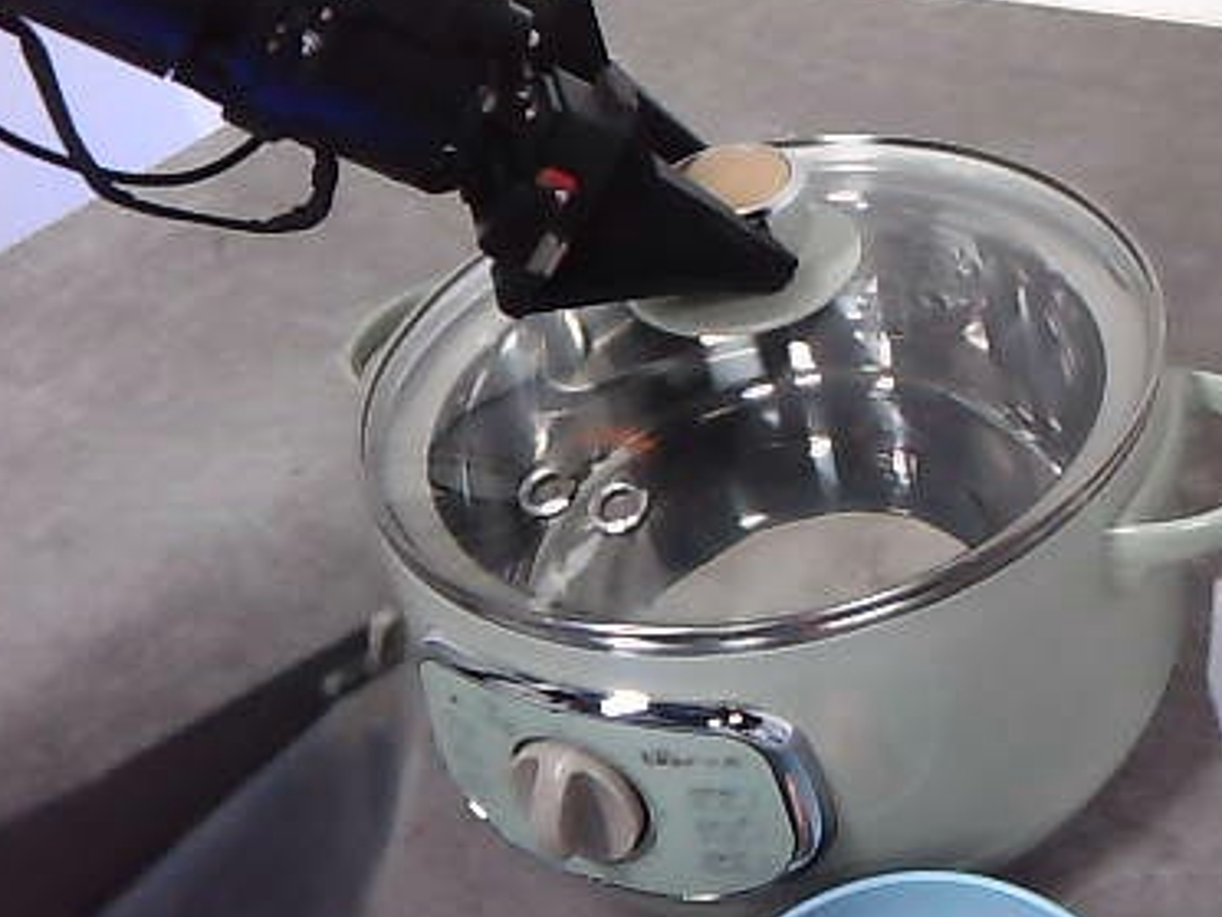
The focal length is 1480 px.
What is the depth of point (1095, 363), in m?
0.434
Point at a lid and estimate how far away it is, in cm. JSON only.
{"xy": [678, 471], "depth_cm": 51.9}
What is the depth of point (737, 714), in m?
0.358
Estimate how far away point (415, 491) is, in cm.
42.3
